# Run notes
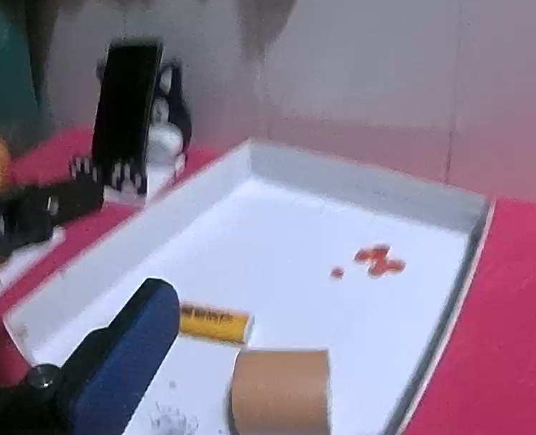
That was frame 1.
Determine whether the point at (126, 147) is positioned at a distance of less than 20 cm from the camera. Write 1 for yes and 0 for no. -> 0
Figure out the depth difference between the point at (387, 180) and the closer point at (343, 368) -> 10.9 cm
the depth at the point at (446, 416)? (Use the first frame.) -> 22.3 cm
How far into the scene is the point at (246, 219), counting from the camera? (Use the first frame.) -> 40.9 cm
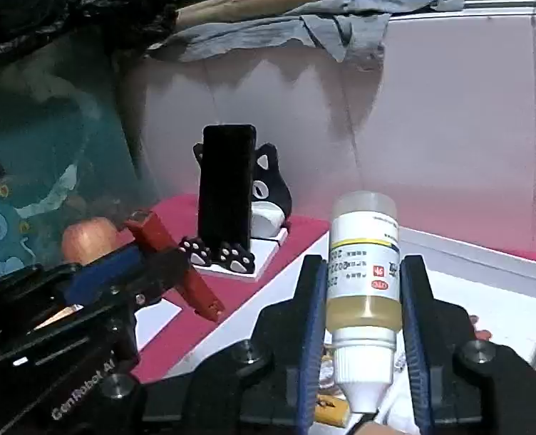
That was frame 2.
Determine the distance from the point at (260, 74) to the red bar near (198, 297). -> 32.7 cm
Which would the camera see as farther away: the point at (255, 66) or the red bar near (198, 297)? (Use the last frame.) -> the point at (255, 66)
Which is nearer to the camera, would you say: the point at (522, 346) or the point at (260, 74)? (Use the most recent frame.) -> the point at (522, 346)
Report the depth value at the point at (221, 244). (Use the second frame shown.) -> 48.6 cm
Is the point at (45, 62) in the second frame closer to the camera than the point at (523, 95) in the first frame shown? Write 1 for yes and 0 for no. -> 0
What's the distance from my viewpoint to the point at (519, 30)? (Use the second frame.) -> 29.7 cm
